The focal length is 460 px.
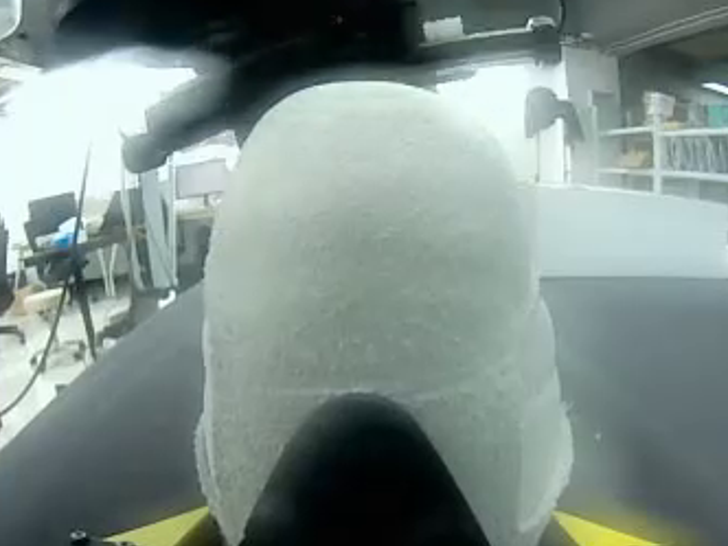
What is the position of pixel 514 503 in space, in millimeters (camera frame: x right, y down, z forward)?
(31, 46, 82)

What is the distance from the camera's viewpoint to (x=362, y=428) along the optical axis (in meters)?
0.074

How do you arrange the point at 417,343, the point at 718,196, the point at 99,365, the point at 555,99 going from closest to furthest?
the point at 417,343
the point at 99,365
the point at 718,196
the point at 555,99

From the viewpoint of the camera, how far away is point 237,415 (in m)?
0.085

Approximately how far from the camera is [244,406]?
3.32 inches

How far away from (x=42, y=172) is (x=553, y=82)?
5.500 m

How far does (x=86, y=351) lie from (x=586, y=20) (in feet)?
18.668

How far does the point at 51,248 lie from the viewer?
1791 millimetres

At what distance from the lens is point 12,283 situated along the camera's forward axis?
332.2 centimetres

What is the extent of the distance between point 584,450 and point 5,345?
4.239 metres

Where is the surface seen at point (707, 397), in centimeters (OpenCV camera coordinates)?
(17.9, 5.7, 18.6)

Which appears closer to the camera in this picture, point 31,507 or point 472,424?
point 472,424

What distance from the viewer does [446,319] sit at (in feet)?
0.266

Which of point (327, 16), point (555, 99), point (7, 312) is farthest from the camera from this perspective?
point (555, 99)

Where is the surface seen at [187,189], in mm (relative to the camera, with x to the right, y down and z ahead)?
(-1756, -881, 4377)

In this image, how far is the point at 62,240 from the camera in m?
1.837

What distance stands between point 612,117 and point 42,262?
5386 millimetres

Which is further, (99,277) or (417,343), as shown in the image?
(99,277)

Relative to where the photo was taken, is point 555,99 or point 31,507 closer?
point 31,507

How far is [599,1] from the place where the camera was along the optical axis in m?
3.799

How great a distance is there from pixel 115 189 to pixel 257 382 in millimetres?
2415

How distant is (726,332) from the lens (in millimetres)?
278

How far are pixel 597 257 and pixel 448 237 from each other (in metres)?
0.456
